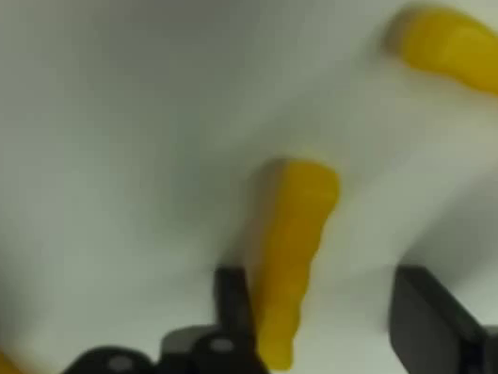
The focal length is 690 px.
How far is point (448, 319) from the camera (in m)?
0.137
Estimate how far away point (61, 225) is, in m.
0.168
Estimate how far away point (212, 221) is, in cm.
16.6
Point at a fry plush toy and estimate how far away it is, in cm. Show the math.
Position in the image: (296, 255)
Endpoints: (259, 256), (310, 270)
Apparent span = sqrt((310 - 259)^2 + (270 - 256)^2) = 53 px
Physical span: about 1.3 cm
Depth = focal length * physical span / apparent span = 690 * 1.3 / 53 = 16.9 cm
